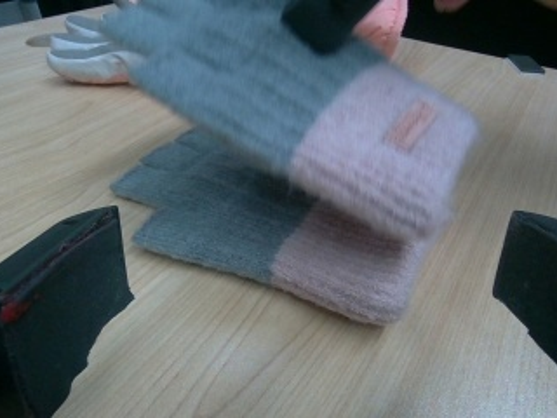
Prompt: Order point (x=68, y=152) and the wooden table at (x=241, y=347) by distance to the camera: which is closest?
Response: wooden table at (x=241, y=347)

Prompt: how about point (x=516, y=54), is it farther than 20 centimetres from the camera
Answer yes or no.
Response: yes

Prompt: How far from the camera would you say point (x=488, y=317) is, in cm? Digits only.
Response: 14.9

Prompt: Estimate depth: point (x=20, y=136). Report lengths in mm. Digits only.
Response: 244

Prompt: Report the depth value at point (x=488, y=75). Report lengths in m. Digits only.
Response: 0.348

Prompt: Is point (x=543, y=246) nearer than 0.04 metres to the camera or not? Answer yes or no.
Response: no

